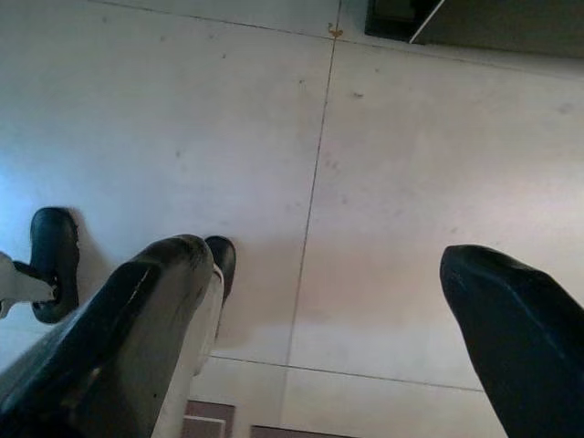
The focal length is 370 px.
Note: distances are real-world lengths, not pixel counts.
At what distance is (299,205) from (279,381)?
0.31 meters

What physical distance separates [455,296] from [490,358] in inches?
0.71

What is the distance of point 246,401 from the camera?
648 mm

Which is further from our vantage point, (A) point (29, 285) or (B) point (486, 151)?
(B) point (486, 151)

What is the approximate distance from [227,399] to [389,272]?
35.8cm

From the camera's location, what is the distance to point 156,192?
0.61 metres

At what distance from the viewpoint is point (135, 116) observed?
60.8 centimetres

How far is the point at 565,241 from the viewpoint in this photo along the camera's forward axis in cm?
64.4

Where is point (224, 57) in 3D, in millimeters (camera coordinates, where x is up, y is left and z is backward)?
(264, 112, -608)

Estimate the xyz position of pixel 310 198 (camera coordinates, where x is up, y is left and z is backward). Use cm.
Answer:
(3.0, -3.1, -62.3)

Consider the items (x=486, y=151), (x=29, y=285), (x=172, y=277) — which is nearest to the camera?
(x=172, y=277)

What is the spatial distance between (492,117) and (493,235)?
20.2 cm

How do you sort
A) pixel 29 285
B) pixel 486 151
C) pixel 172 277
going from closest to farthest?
pixel 172 277 < pixel 29 285 < pixel 486 151

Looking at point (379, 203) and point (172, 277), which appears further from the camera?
point (379, 203)

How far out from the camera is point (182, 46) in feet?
1.99

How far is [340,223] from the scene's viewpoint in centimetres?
62.7

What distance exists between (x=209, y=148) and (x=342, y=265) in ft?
0.99

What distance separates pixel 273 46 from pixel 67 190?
42.1 cm

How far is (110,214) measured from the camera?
61.5cm

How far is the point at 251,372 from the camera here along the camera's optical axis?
25.45 inches

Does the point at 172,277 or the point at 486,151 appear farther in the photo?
the point at 486,151

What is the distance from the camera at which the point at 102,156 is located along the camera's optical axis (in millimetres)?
613

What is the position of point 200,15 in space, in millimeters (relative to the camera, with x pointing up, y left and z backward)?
(328, 151, -599)
